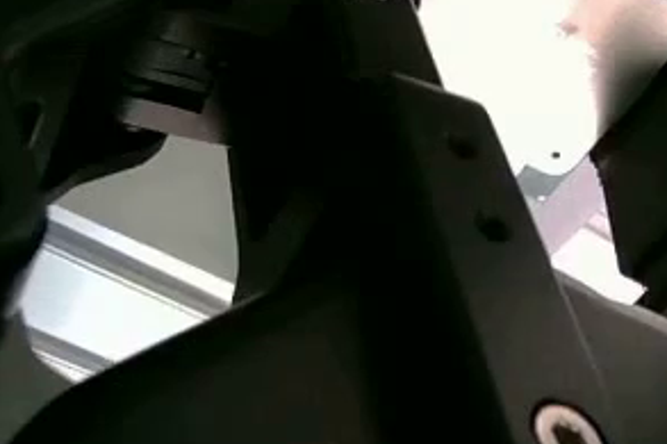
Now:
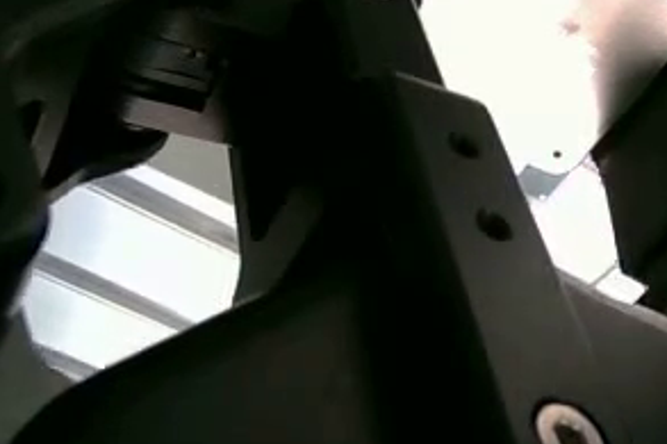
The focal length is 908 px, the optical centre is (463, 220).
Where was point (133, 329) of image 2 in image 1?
hidden
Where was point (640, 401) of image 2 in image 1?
on the gripper
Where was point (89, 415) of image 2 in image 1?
on the gripper
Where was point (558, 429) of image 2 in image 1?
on the gripper
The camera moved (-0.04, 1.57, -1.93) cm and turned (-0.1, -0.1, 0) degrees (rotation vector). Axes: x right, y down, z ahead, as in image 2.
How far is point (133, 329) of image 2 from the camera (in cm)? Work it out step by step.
Same point in image 1: hidden, so can't triangulate
Depth by eye ≈ 26.3 cm
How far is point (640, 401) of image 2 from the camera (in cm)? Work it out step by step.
Same point in image 1: it moves with the camera, so can't triangulate
Depth by eye ≈ 8.8 cm
